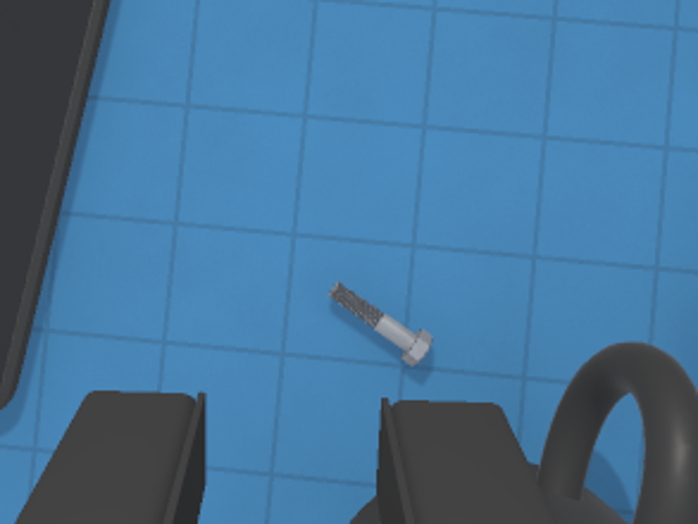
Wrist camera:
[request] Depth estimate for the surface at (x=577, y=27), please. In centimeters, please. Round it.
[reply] 20
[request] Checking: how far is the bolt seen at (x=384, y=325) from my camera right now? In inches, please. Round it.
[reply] 8
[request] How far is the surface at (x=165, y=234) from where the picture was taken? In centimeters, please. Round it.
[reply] 20
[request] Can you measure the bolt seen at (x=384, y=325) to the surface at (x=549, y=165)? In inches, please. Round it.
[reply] 2
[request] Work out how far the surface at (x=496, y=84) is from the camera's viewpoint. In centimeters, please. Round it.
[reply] 20
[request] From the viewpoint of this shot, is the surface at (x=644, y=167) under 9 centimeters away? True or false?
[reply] False.
